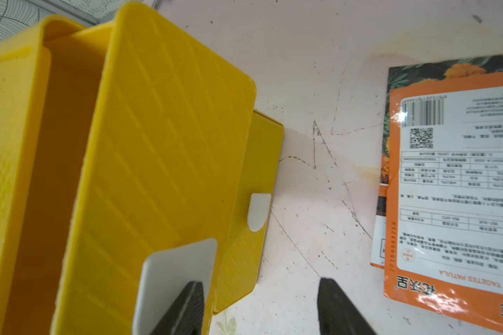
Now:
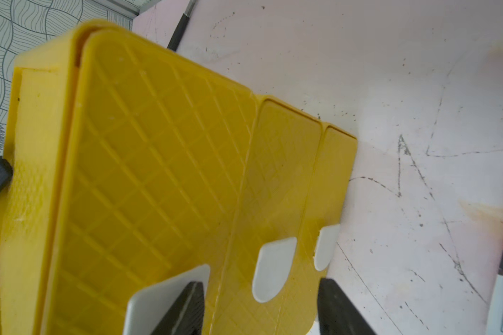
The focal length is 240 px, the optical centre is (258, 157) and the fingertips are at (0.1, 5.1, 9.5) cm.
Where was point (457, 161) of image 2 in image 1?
[350, 136]
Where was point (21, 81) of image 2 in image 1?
out of view
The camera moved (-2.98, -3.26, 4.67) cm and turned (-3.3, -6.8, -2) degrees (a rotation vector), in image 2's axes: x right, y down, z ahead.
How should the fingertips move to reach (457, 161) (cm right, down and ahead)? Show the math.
Match in image 1: (350, 136)
Lens distortion: small
With the camera's turn undone = (350, 136) rotated by (3.3, 6.8, 2) degrees = (386, 124)
Shift in x = 386 − 457 = -71 px
Pixels from centre = 386 − 258 = 128 px
Depth = (focal length × move right − pixels from centre × move ahead) / shift = (240 × (-2.98) − 128 × 4.67) / (-71) = (-715.2 − 597.76) / (-71) = -1312.96 / (-71) = 18.5 cm
Right of the camera ≈ 15.5 cm
Down from the camera ≈ 0.3 cm
From the fingertips = (right, down, depth) − fingertips = (15.5, 0.3, 18.5) − (0.1, 5.1, 9.5) = (15.4, -4.8, 9.0) cm
Would closing now pinch that exact spot? no
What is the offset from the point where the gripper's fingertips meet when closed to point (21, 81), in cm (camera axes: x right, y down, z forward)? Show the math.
Match in image 1: out of view, so can't triangulate
Depth by eye ≈ 18.7 cm
Right of the camera ≈ -18.6 cm
Down from the camera ≈ -5.5 cm
From the fingertips = (right, down, depth) − fingertips = (-18.6, -5.5, 18.7) − (0.1, 5.1, 9.5) = (-18.7, -10.6, 9.2) cm
Would closing now pinch that exact spot? no
